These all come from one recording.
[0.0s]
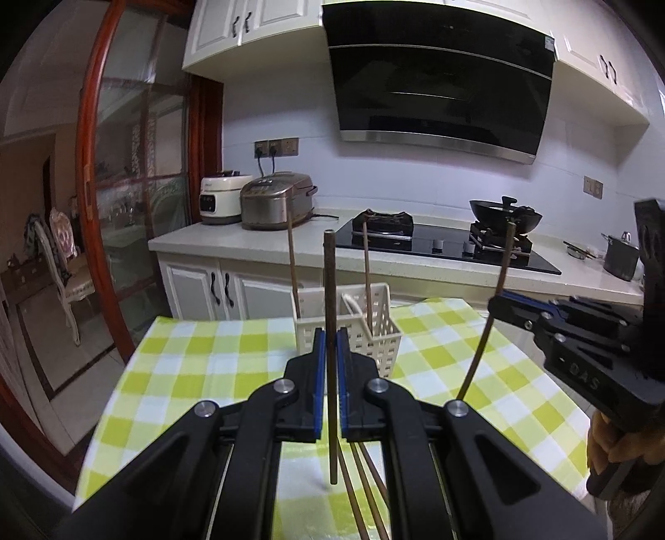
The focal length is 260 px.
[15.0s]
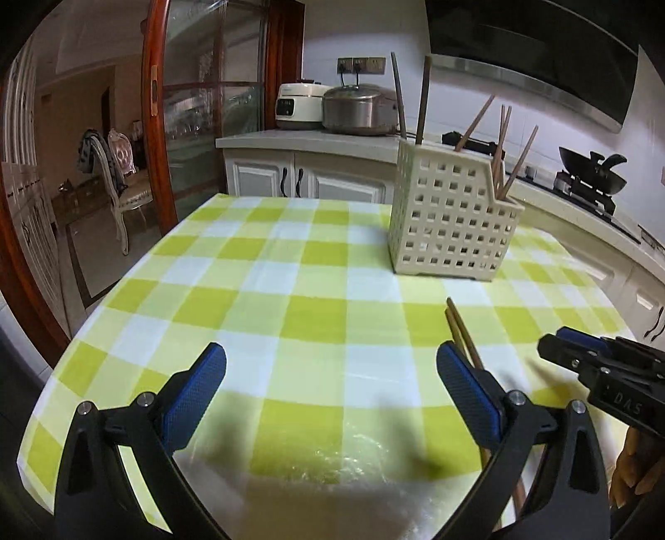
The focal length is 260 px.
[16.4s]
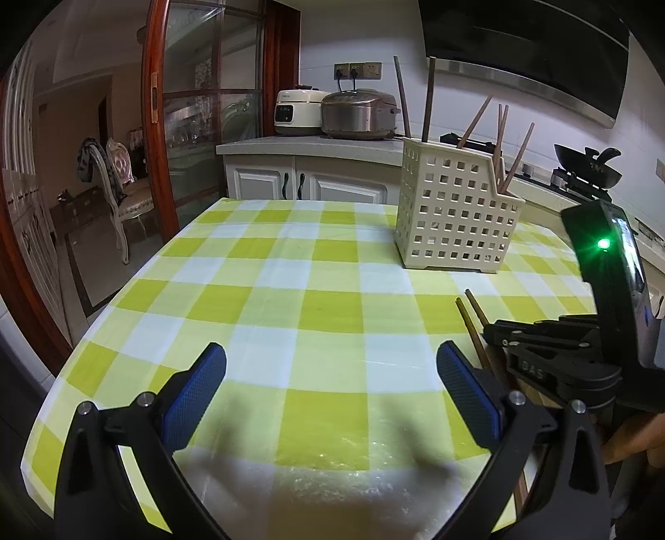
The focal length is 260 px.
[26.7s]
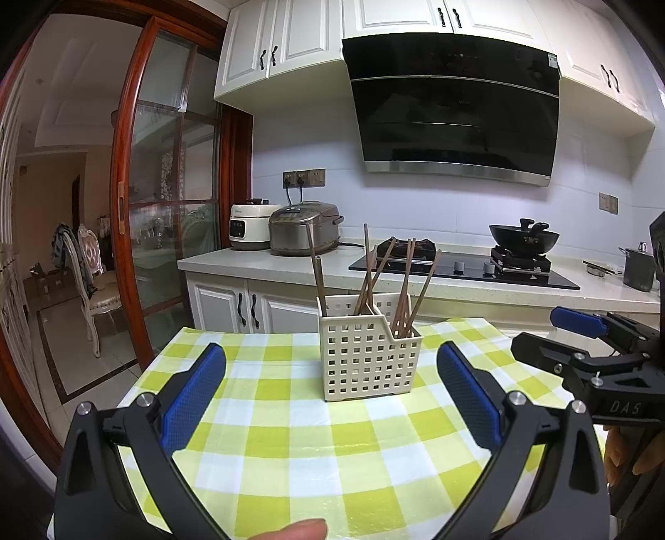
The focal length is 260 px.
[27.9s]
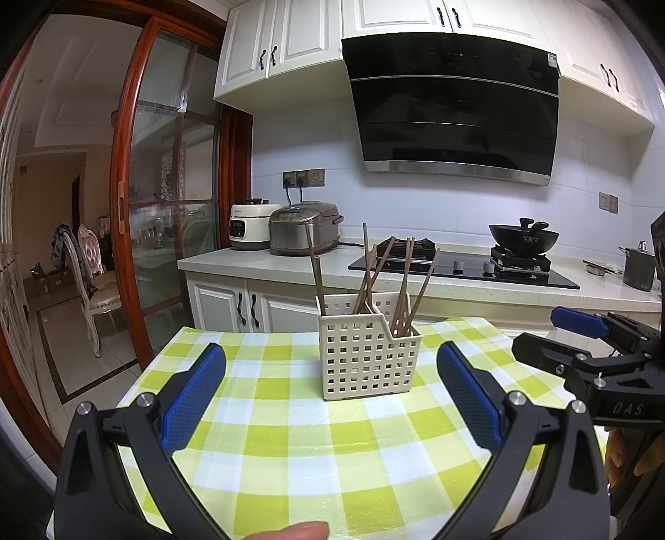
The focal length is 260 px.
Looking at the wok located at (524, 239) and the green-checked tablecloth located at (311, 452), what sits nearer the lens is the green-checked tablecloth.
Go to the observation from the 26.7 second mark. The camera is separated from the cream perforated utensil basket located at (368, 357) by 34.2 centimeters.
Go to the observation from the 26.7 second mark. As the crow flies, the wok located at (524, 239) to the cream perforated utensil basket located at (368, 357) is 72.6 centimeters.
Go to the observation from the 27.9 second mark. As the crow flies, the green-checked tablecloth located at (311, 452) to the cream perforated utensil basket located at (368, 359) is 15.3 centimeters.
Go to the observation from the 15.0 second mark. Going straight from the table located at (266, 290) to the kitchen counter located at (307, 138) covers 60.4 centimeters.
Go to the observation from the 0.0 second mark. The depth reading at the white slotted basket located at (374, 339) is 33.1 centimeters.
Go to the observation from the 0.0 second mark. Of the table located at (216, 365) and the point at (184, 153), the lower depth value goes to the table located at (216, 365).
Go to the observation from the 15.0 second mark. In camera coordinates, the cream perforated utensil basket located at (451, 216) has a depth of 24.4 centimeters.
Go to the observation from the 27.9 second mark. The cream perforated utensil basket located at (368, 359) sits 34.8 centimeters from the camera.
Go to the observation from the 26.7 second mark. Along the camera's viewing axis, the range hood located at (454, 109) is 78.5 centimeters out.
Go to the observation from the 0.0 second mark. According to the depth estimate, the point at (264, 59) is 87.8 centimeters from the camera.
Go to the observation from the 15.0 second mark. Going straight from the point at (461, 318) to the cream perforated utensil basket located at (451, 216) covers 10.6 centimeters.
